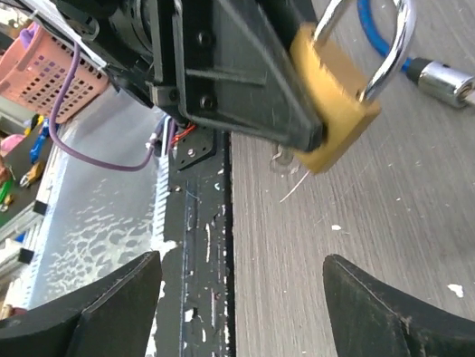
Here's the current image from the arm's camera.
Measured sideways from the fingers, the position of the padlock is 36 millimeters right.
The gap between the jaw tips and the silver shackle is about 91 millimeters.
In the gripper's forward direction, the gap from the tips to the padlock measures 36 millimeters.
